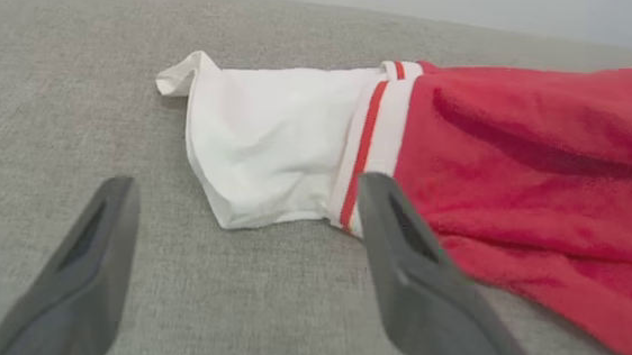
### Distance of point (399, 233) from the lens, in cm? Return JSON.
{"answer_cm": 9}

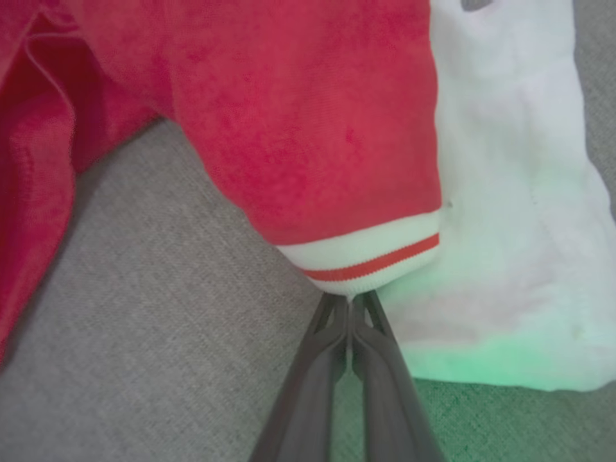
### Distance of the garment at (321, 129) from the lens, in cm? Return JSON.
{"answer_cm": 8}

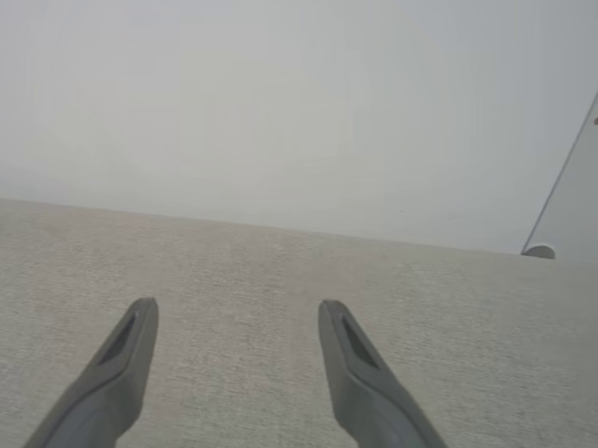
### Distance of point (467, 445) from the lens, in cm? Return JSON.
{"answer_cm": 20}

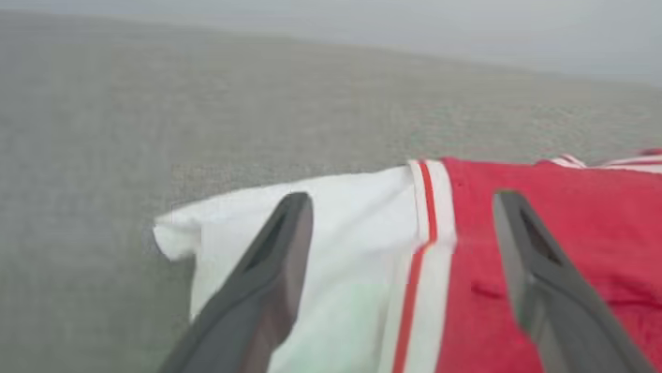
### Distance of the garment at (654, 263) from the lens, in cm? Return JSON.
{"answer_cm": 17}

